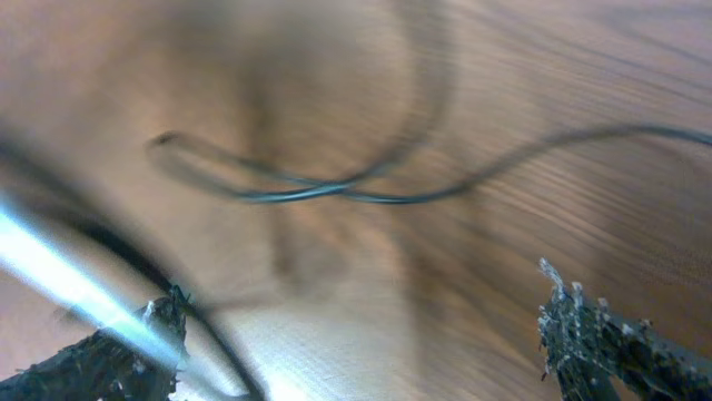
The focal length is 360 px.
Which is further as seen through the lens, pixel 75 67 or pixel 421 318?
pixel 75 67

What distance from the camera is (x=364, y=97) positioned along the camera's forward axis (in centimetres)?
26.9

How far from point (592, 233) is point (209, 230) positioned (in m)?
0.239

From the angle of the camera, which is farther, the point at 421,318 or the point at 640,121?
the point at 640,121

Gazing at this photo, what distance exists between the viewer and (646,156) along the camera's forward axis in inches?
8.56

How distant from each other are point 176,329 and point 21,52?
429mm

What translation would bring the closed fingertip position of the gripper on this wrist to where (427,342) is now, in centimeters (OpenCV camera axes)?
(4.1, 4.4, 10.3)

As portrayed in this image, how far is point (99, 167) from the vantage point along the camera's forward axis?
284mm

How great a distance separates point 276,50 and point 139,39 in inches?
5.67

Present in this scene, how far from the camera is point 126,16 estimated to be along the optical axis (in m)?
0.355

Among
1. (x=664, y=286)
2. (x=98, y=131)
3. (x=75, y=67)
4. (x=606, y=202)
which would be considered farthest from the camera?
(x=75, y=67)

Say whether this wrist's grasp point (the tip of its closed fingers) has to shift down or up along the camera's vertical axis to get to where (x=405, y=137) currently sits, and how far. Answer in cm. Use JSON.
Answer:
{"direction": "up", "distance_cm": 7.7}

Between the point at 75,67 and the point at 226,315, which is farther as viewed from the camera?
the point at 75,67

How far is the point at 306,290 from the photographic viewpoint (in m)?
0.220

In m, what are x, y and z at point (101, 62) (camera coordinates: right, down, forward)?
(-0.234, -0.126, 0.333)

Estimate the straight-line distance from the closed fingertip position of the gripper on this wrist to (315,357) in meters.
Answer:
0.124

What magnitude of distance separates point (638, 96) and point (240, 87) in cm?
28.5

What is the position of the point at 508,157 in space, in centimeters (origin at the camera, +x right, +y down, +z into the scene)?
(10.0, -2.6, 23.2)

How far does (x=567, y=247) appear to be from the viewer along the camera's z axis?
8.05 inches

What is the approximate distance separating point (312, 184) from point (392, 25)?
0.151 metres

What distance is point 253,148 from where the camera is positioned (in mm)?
267

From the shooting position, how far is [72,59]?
13.46 inches

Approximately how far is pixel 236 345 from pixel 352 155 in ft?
0.463

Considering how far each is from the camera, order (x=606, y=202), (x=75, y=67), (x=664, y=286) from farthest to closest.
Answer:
1. (x=75, y=67)
2. (x=606, y=202)
3. (x=664, y=286)

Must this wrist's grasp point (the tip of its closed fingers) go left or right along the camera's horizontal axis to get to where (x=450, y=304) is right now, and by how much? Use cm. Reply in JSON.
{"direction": "right", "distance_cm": 5.5}

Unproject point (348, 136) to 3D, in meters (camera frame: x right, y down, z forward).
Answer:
(-0.003, -0.044, 0.257)

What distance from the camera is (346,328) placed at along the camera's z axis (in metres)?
0.207
